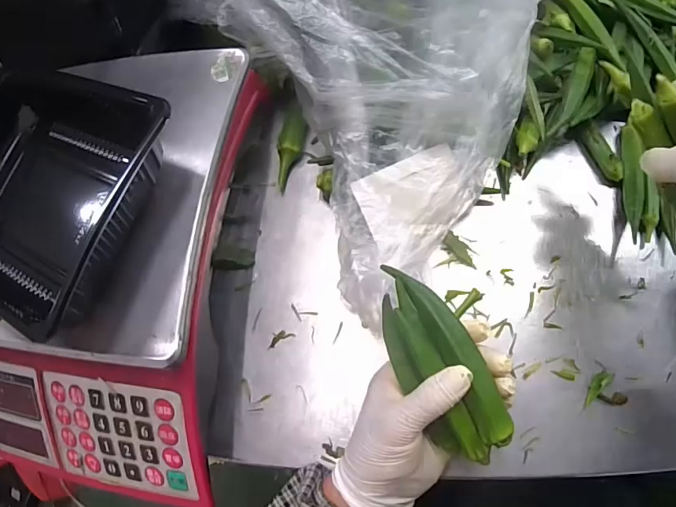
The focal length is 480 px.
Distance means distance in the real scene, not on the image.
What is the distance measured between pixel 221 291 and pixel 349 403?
0.13m

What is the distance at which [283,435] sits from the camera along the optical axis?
33.0 centimetres

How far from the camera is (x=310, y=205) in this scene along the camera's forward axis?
1.299ft

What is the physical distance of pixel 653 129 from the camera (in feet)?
0.85

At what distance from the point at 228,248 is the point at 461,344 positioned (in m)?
0.20

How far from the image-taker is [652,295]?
0.34 metres

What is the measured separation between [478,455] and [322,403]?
0.12 metres

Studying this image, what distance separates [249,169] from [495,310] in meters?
0.23

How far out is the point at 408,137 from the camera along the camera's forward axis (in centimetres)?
35.7

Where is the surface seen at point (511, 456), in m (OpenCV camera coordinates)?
(0.119, 0.147, 0.308)

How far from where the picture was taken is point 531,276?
13.87 inches

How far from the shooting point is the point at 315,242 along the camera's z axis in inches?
15.12

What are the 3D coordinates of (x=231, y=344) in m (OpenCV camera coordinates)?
(-0.084, 0.067, 0.361)

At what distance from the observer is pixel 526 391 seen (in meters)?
0.32

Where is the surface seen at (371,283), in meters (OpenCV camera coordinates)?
(0.023, 0.020, 0.326)

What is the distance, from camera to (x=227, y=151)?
1.058 feet

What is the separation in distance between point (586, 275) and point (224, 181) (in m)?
0.29

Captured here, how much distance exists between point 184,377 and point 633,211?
1.197ft
